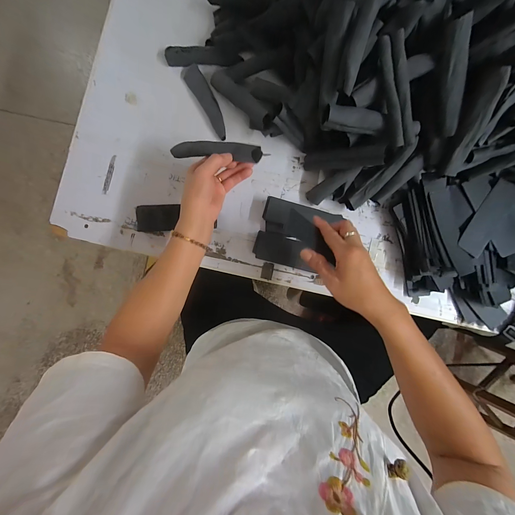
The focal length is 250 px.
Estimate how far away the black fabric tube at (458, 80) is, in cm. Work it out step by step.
Edge pixels: (460, 17), (447, 136)
Physical span ≈ 17.6 cm
Span in the image = √((460 − 447)² + (136 − 17)²) = 120 px
Distance = focal length × physical span ÷ span in the image = 250 × 17.6 ÷ 120 = 36.7 cm
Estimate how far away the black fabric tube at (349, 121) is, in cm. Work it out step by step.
Edge pixels: (323, 116), (384, 124)
Physical span ≈ 9.7 cm
Span in the image = √((384 − 323)² + (124 − 116)²) = 62 px
Distance = focal length × physical span ÷ span in the image = 250 × 9.7 ÷ 62 = 39.1 cm
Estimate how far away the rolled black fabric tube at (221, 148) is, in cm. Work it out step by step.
Edge pixels: (171, 148), (262, 154)
Physical span ≈ 15.0 cm
Span in the image = √((262 − 171)² + (154 − 148)²) = 91 px
Distance = focal length × physical span ÷ span in the image = 250 × 15.0 ÷ 91 = 41.2 cm
